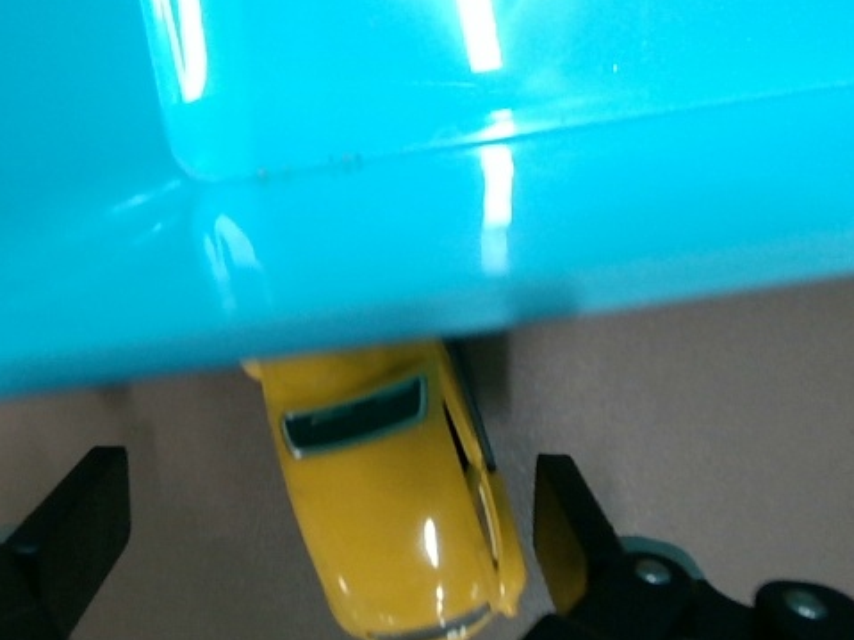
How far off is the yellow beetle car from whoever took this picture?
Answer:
Roughly 13.8 cm from the viewpoint.
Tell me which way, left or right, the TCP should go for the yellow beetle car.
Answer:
Right, as far as I can tell.
